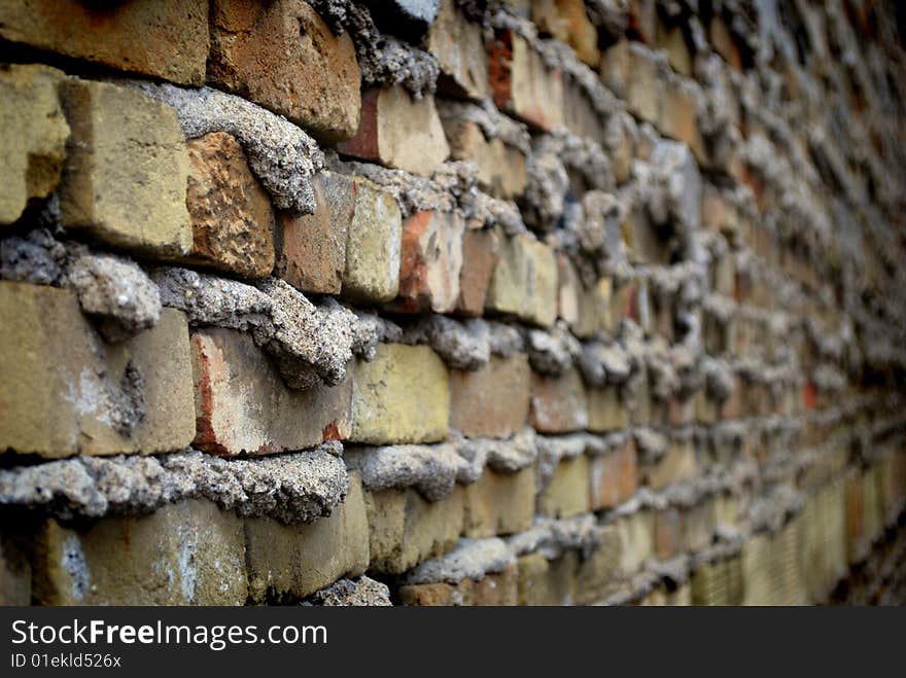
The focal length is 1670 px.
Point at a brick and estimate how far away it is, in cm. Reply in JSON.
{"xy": [144, 560], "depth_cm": 118.9}
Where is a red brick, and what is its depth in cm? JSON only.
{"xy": [257, 401], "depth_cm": 131.4}
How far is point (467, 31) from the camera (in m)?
1.710
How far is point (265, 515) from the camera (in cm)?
133.1
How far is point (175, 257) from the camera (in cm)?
121.6
